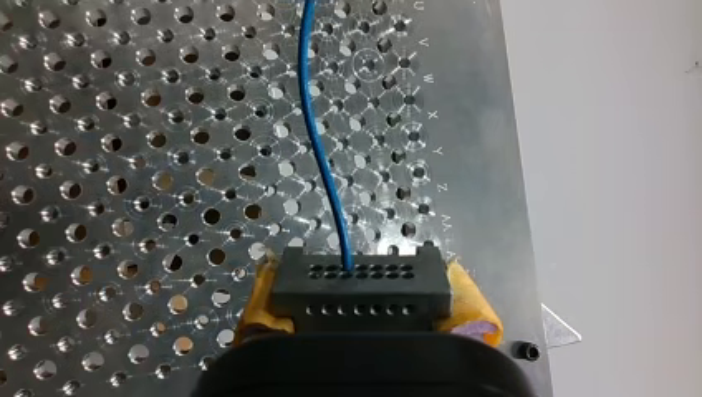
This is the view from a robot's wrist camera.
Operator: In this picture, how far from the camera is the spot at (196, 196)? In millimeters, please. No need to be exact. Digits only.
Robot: 243
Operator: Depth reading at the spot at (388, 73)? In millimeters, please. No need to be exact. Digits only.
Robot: 268
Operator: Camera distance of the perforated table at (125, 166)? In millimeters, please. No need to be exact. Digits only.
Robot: 237
